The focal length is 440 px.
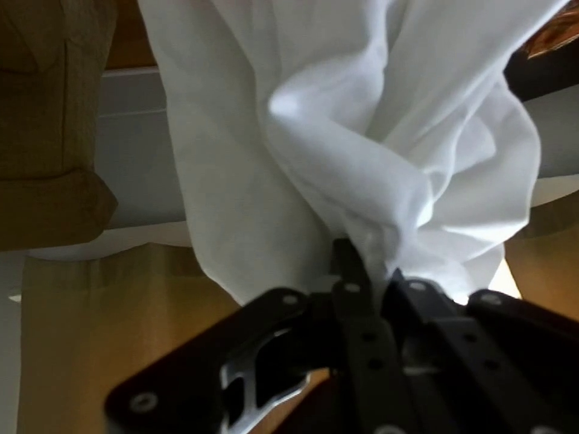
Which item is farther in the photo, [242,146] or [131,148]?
[131,148]

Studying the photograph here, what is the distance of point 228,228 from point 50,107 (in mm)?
822

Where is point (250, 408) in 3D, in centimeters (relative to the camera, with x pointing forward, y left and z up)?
(10.6, 0.9, -4.6)

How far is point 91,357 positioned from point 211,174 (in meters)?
0.933

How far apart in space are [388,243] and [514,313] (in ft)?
0.146

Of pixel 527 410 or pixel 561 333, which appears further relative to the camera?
pixel 561 333

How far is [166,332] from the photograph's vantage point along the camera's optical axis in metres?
0.976

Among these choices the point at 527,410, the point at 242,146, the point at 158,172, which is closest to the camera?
the point at 527,410

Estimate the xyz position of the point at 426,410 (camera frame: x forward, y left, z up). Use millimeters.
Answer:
(85, -26, -37)

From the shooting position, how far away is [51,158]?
0.816 meters

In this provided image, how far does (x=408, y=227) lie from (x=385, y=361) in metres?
0.066

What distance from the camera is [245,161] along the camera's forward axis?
17.0 centimetres

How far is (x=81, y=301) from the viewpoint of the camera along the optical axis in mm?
1009

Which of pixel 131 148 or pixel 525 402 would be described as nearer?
pixel 525 402

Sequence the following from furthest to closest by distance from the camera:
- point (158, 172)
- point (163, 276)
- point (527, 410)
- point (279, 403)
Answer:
point (158, 172) > point (163, 276) > point (279, 403) > point (527, 410)

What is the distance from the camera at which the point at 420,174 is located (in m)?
0.148

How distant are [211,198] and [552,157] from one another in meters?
1.446

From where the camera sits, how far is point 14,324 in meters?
1.007

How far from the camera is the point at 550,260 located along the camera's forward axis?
1.112 m

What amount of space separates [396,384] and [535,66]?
3.876 feet

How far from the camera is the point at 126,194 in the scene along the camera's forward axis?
1.253 m

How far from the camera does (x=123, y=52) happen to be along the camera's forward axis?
1391 mm

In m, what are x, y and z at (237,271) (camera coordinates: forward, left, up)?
(0.172, 0.020, -0.021)
